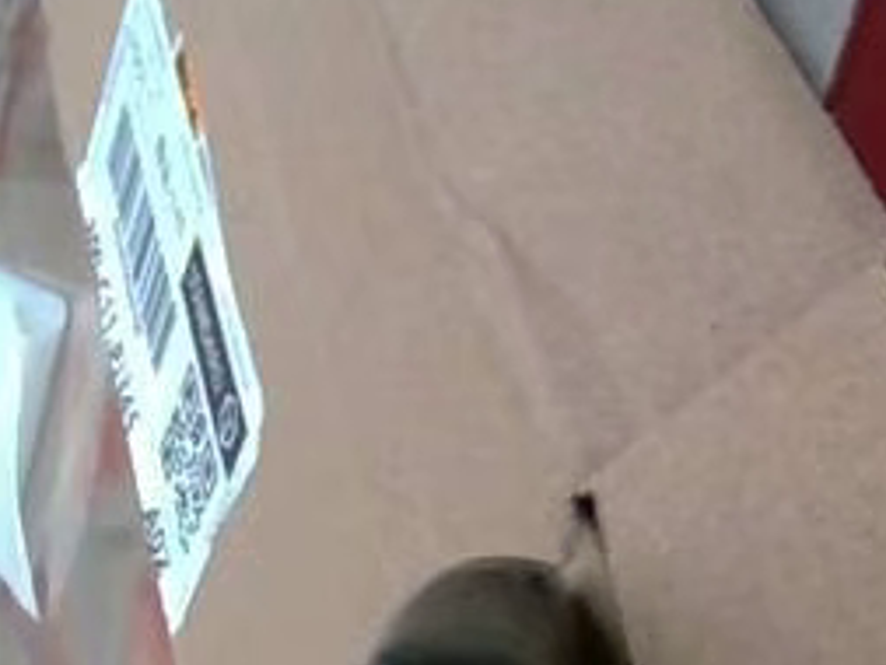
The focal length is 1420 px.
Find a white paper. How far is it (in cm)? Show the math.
Pixel: (12, 320)
Edges: (10, 274), (10, 593)
Apparent span = 593 - 274 = 319 px
Actual span ≈ 7.9 cm
Depth = focal length · actual span / apparent span = 1420 · 7.9 / 319 = 35.2 cm
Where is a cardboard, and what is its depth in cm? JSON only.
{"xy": [565, 250], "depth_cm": 10.8}
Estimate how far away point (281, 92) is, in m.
0.158
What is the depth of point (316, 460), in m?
0.150
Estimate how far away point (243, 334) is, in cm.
17.1
